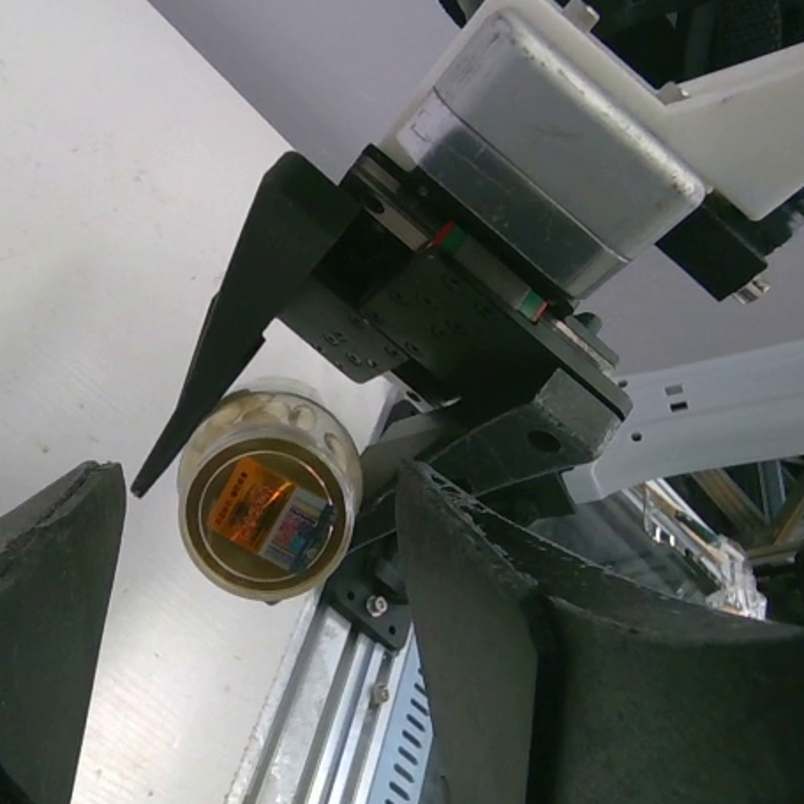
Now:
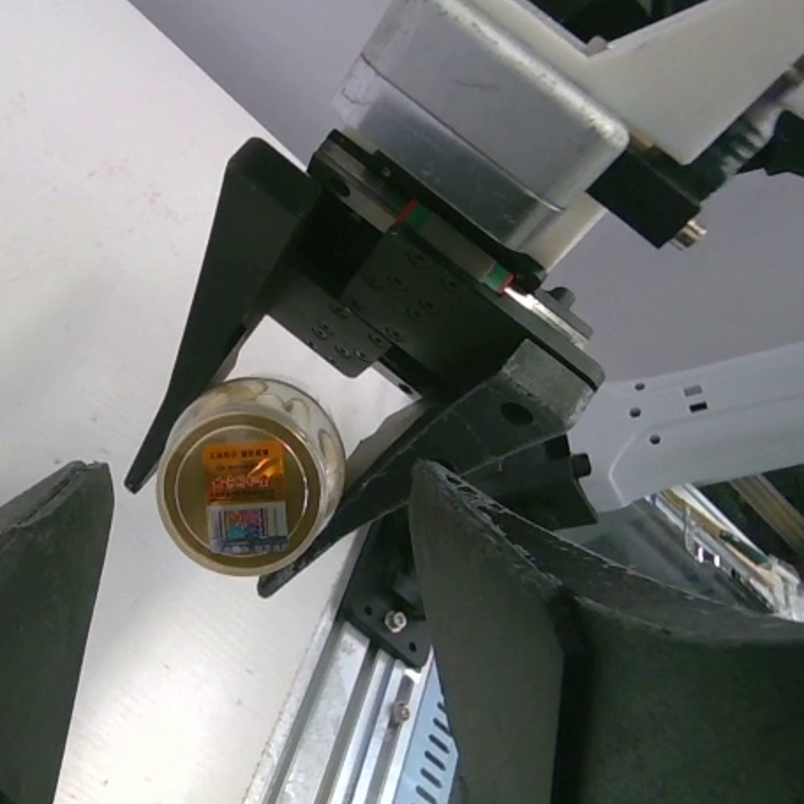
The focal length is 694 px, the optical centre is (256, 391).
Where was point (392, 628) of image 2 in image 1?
[373, 612]
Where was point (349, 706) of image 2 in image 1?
[332, 688]
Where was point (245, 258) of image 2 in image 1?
[278, 276]
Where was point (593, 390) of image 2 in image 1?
[621, 420]
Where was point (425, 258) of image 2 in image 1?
[465, 286]
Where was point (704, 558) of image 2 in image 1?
[661, 538]
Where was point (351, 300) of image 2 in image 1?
[372, 313]
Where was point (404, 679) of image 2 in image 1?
[384, 662]
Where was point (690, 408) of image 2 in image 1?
[671, 407]
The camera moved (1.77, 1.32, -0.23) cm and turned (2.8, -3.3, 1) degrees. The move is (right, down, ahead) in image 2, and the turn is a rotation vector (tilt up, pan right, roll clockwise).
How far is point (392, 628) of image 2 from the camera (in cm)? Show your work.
Same point in image 1: (373, 612)
Lens distortion: small
Corrected for the turn = (373, 612) rotated by (-2.8, 3.3, -1) degrees = (421, 650)
Shift in x = 421 - 392 = 29 px
Pixels from centre = 421 - 256 = 165 px
Depth = (focal length * move right - pixels from centre * move ahead) / shift = (694 * 1.77 - 165 * (-0.23)) / 29 = (1228.38 - (-37.95)) / 29 = 1266.33 / 29 = 43.7 cm
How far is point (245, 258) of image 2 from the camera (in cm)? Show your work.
Same point in image 1: (278, 276)
Lens distortion: small
Corrected for the turn = (278, 276) rotated by (-2.8, 3.3, -1) degrees = (316, 310)
Shift in x = 316 - 245 = 71 px
Pixels from centre = 316 - 256 = 60 px
Depth = (focal length * move right - pixels from centre * move ahead) / shift = (694 * 1.77 - 60 * (-0.23)) / 71 = (1228.38 - (-13.8)) / 71 = 1242.18 / 71 = 17.5 cm
